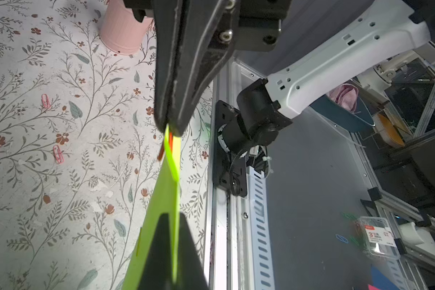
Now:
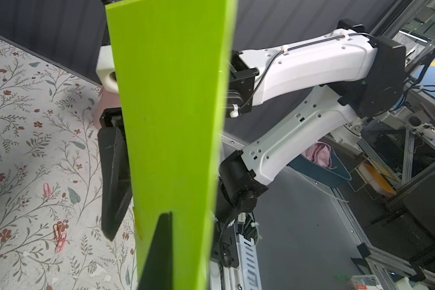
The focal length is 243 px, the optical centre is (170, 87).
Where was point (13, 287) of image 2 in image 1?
[7, 193]
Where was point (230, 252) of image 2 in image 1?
[239, 182]
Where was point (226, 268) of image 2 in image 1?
[233, 197]
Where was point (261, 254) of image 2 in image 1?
[270, 188]
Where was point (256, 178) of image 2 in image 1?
[280, 110]
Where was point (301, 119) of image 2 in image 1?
[350, 42]
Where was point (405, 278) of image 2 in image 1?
[411, 223]
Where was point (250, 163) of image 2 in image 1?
[276, 93]
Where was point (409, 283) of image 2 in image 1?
[414, 227]
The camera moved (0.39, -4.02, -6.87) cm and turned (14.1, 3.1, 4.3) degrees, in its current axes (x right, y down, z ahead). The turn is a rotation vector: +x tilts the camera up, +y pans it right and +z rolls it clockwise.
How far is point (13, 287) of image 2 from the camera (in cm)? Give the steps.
Same point in image 1: (7, 193)
Lens distortion: small, but non-square pixels can throw off triangulation
Depth by eye: about 30.5 cm
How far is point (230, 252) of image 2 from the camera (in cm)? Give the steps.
Same point in image 1: (239, 182)
Lens distortion: small, but non-square pixels can throw off triangulation
Depth by eye: about 47.2 cm
